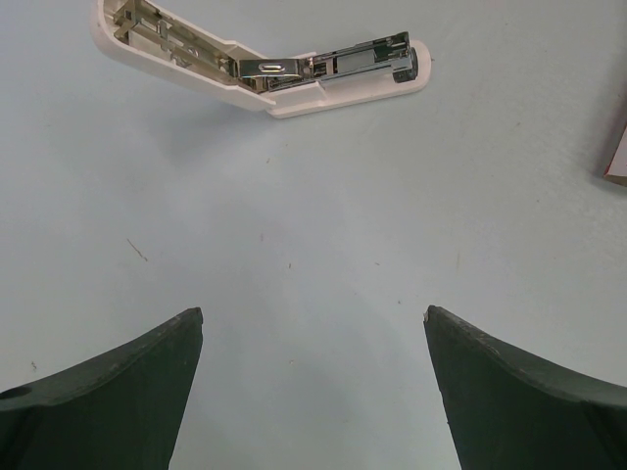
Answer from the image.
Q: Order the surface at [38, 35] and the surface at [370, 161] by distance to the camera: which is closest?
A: the surface at [370, 161]
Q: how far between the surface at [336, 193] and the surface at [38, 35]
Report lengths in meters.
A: 0.298 m
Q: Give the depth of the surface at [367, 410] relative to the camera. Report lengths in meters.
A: 0.234 m
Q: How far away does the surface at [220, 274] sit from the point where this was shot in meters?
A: 0.267 m
